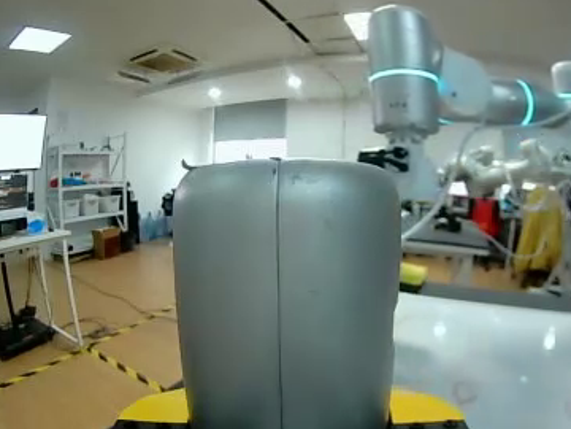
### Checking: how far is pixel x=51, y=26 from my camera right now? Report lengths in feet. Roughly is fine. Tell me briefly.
I'd say 8 feet.

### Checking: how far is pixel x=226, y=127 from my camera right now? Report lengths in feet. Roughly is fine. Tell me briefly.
I'd say 19 feet.

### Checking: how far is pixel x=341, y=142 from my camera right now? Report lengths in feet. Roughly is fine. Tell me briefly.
I'd say 17 feet.

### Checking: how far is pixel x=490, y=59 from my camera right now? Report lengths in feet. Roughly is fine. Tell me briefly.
I'd say 10 feet.

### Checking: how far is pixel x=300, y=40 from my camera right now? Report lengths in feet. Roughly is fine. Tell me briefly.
I'd say 11 feet.

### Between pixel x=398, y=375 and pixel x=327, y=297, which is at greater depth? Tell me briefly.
Pixel x=398, y=375 is farther.

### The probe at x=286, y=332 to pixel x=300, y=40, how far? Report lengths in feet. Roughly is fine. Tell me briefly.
Approximately 13 feet.

